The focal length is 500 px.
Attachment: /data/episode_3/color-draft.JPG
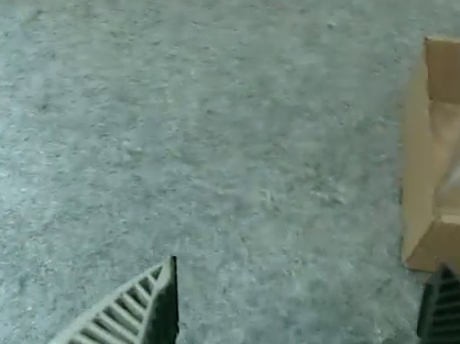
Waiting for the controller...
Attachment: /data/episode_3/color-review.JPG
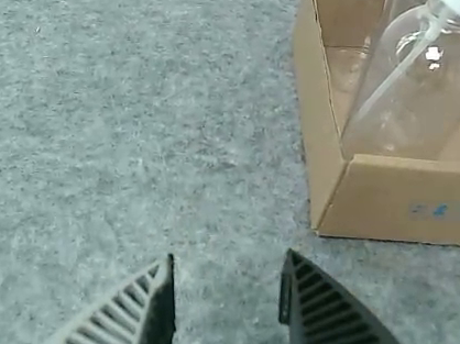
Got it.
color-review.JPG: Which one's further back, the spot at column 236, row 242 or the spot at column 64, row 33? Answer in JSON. {"estimate": "spot at column 64, row 33"}
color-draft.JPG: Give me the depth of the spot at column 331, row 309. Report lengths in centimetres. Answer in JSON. {"estimate_cm": 28.1}
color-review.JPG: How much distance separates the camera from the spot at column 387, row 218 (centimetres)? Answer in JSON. {"estimate_cm": 22.2}
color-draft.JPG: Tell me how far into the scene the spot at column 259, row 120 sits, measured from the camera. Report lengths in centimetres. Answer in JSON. {"estimate_cm": 36.4}
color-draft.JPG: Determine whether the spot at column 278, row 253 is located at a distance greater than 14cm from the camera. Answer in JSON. {"estimate": true}
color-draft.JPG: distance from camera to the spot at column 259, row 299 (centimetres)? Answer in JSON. {"estimate_cm": 28.2}
